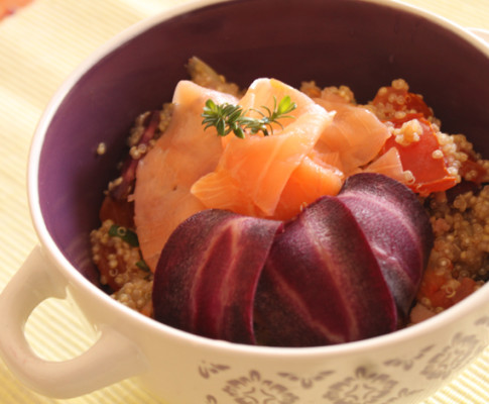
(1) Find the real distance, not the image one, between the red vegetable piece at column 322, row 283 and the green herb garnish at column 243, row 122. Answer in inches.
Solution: It's about 2.3 inches.
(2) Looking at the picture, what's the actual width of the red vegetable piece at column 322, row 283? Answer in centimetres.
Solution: Around 3.3 centimetres, I'd say.
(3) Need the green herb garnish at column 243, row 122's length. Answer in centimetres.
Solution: I make the green herb garnish at column 243, row 122 about 2.8 centimetres.
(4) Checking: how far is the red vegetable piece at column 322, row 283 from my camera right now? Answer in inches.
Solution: The camera is 10.4 inches from the red vegetable piece at column 322, row 283.
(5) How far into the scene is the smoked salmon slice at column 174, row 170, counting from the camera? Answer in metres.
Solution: It's roughly 0.325 metres from the lens.
